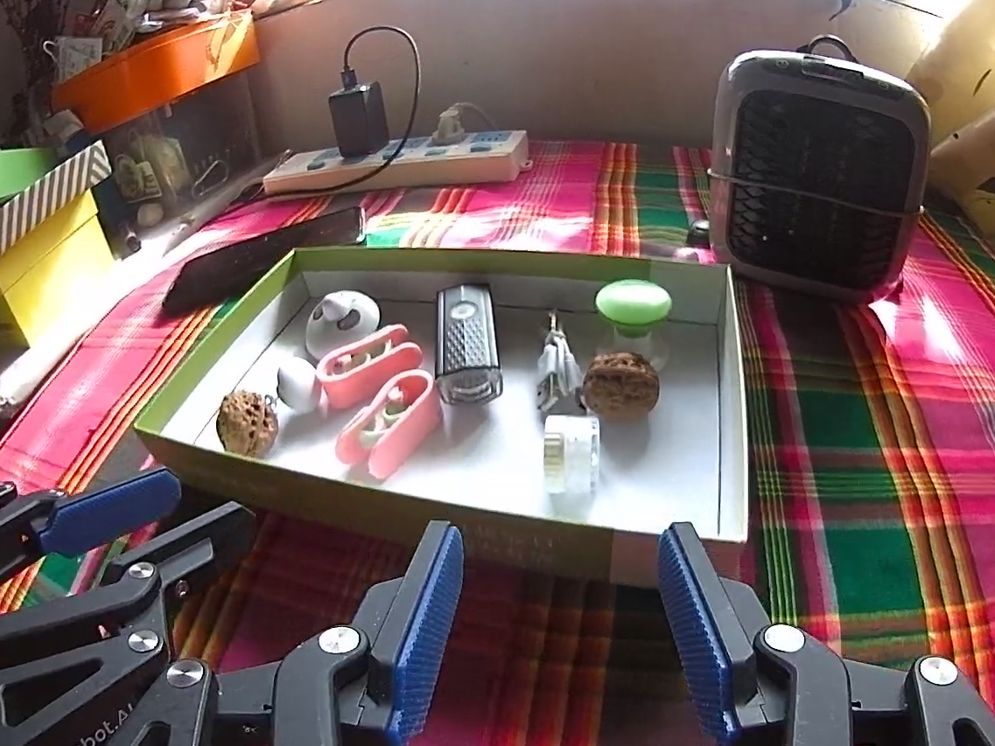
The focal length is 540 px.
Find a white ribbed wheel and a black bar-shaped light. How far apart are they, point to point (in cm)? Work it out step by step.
White ribbed wheel: at (571, 453), depth ≈ 17.4 cm
Black bar-shaped light: at (465, 339), depth ≈ 22.2 cm
Offset across the image ≈ 6.0 cm
Depth offset = 22.2 - 17.4 = 4.8 cm
Distance = √(offset across the image² + depth offset²) = √(6.0² + 4.8²) = 7.7 cm
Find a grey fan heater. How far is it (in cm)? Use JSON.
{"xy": [818, 182], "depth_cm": 22.6}
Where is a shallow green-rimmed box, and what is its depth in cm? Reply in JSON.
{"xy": [735, 392], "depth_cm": 18.6}
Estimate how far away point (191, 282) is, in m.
0.32
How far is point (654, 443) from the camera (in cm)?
20.6
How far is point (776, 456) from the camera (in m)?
0.20
